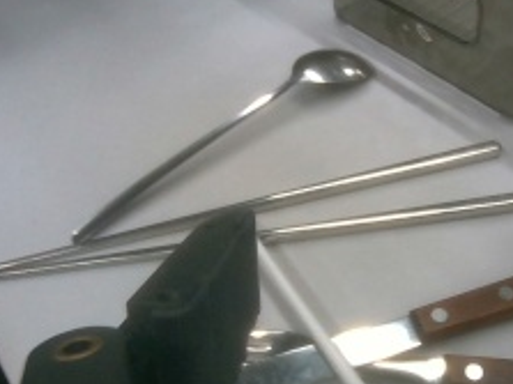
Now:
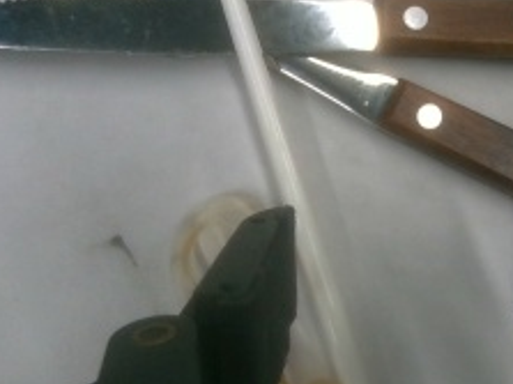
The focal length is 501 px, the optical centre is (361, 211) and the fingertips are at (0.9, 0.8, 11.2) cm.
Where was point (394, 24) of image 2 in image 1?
[428, 323]
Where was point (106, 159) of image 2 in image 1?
out of view
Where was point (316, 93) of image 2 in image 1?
[393, 383]
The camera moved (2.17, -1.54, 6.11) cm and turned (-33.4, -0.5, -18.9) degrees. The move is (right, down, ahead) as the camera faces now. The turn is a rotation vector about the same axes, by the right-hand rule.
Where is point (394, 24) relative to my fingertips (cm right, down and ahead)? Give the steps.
Same point in image 1: (428, 323)
Lens distortion: small
Without the rotation = (428, 323) rotated by (33.4, 0.5, 18.9) degrees = (444, 44)
Shift in x = 444 - 394 = 50 px
Pixels from centre = 444 - 361 = 83 px
Depth = (focal length × move right - pixels from centre × move ahead) / shift = (501 × 2.17 - 83 × 6.11) / 50 = (1087.17 - 507.13) / 50 = 580.04 / 50 = 11.6 cm
Right of the camera = (x - centre x) × depth / focal length = (394 - 361) × 11.6 / 501 = 0.8 cm
Down from the camera = (y - centre y) × depth / focal length = (24 - 211) × 11.6 / 501 = -4.3 cm
Offset = (right, down, depth) - fingertips = (0.8, -4.3, 11.6) - (0.9, 0.8, 11.2) = (-0.1, -5.1, 0.4) cm
Between the fingers? no
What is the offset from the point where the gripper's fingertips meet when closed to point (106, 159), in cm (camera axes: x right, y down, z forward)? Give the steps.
Same point in image 1: out of view, so can't triangulate
Depth ≈ 12.6 cm
Right of the camera = (x - centre x) × depth / focal length = (106 - 361) × 12.6 / 501 = -6.4 cm
Down from the camera = (y - centre y) × depth / focal length = (159 - 211) × 12.6 / 501 = -1.3 cm
Offset = (right, down, depth) - fingertips = (-6.4, -1.3, 12.6) - (0.9, 0.8, 11.2) = (-7.3, -2.1, 1.4) cm
Between the fingers? no
